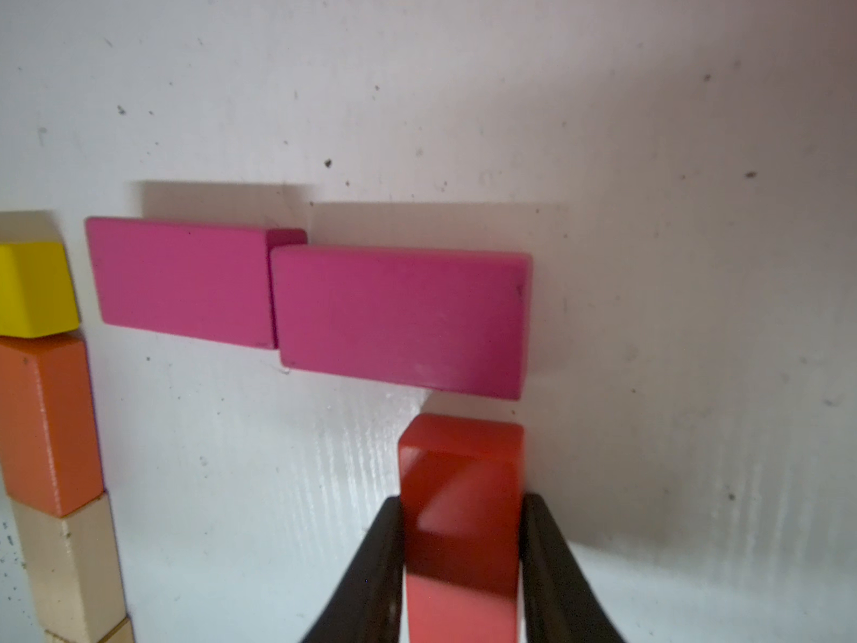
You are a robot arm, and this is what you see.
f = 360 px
Q: Which way is the bar at (399,317) from the fingertips, left or right, and how far?
A: 0.013 m to the left
Q: In the left-right direction, how far is the red block at (461,473) from the fingers?
A: 0.001 m to the right
Q: In gripper-forward terms, how far away is the bar at (399,317) from the tips?
A: 0.011 m
Q: In image space from the wrist cam, does the gripper go up or down toward the red block at (461,473)?
A: up
Q: In the tool frame, what's the up-or-down component of the offset to the bar at (399,317) from the tool axis?
A: 0.050 m up
